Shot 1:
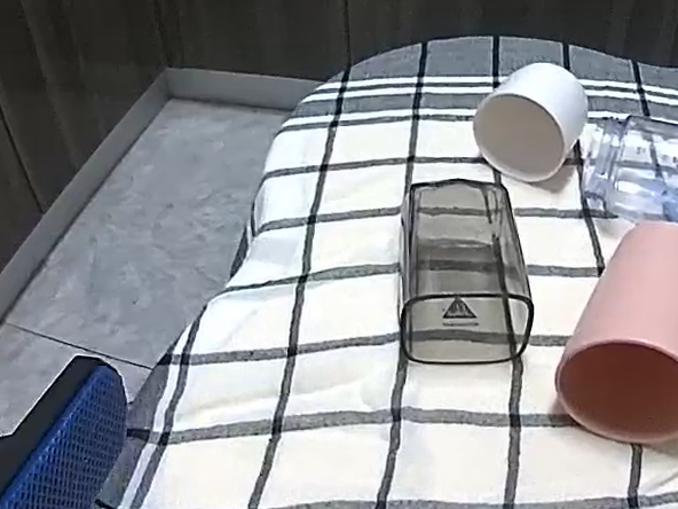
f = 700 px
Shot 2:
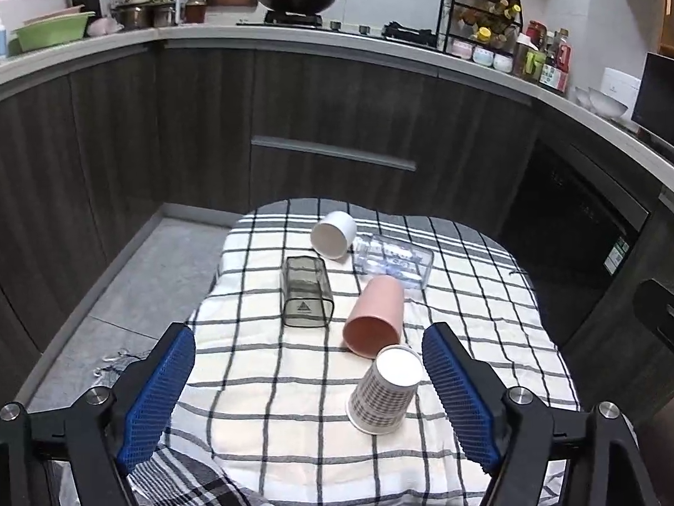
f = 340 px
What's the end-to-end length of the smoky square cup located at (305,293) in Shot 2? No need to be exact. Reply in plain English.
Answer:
I make the smoky square cup located at (305,293) in Shot 2 about 11 centimeters.
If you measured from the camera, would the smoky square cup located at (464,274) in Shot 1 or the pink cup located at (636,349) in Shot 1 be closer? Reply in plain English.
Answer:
I'd say the pink cup.
